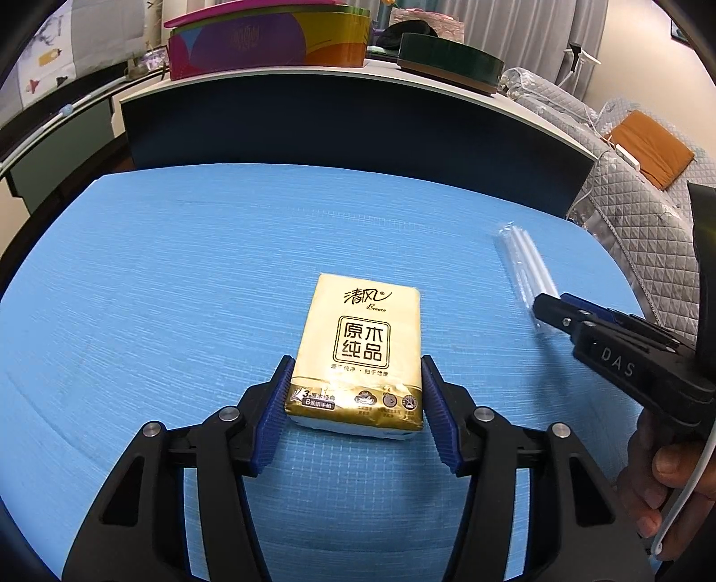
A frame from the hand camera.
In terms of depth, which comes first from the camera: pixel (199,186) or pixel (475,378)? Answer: pixel (475,378)
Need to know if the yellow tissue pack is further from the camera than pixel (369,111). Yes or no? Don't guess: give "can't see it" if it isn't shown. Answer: no
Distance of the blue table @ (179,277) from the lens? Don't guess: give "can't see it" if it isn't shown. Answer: 6.0 inches
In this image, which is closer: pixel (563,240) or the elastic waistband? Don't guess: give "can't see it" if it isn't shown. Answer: can't see it
